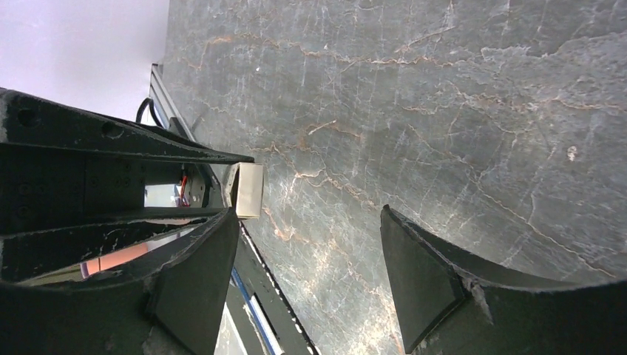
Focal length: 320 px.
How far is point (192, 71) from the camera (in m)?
0.475
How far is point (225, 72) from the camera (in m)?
0.381
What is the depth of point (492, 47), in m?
0.144
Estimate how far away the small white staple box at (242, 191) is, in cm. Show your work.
Physical size: about 3.1 cm
Opposite edges: (241, 218), (245, 163)
Size in pixels = sqrt((245 - 241)^2 + (218 - 163)^2) = 55 px
Depth = focal length * physical size / size in pixels = 320 * 3.1 / 55 = 18.0 cm
